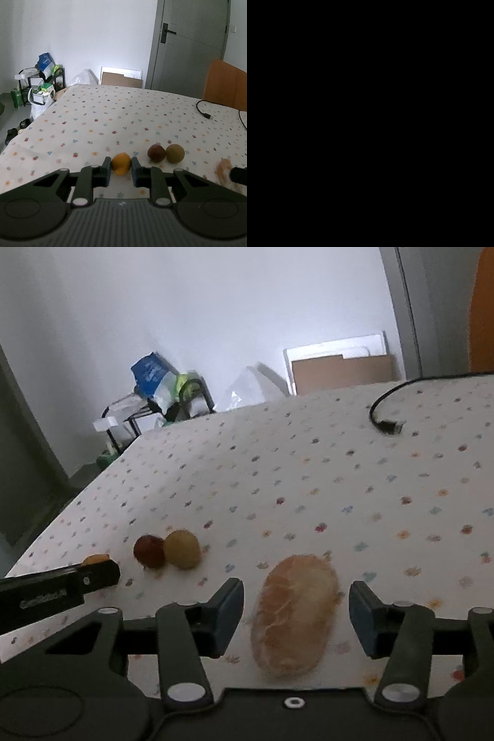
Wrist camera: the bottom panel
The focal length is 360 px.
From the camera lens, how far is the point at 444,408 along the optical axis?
29.9cm

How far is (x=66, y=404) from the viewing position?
2.391 meters

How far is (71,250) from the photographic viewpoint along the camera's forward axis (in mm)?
1644

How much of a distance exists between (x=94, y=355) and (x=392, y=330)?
5.684 feet

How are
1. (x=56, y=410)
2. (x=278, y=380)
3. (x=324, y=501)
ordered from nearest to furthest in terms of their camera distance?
(x=324, y=501) < (x=278, y=380) < (x=56, y=410)

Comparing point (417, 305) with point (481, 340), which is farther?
point (417, 305)

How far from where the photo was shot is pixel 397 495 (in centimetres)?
22.8

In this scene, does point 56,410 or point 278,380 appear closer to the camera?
point 278,380

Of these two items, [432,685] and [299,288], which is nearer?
[432,685]

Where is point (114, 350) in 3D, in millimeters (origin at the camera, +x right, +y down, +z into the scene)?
(-819, -848, 1984)

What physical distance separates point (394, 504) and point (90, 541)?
273 mm

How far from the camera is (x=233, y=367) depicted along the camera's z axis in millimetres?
1786

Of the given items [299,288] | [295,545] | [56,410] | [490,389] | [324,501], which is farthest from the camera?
[56,410]

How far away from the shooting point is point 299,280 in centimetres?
140.2

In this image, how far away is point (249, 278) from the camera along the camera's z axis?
4.835ft

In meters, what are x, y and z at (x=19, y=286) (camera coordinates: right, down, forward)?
(-1.638, -1.417, 1.878)

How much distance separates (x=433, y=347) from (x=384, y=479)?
4.694 feet

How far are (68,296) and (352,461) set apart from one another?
7.612ft

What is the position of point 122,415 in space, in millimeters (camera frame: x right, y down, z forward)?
(-704, -434, 1952)

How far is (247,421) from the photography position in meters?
0.430

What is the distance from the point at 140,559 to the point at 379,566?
166 mm

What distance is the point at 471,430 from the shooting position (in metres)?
0.255

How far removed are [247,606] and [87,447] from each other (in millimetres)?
2688
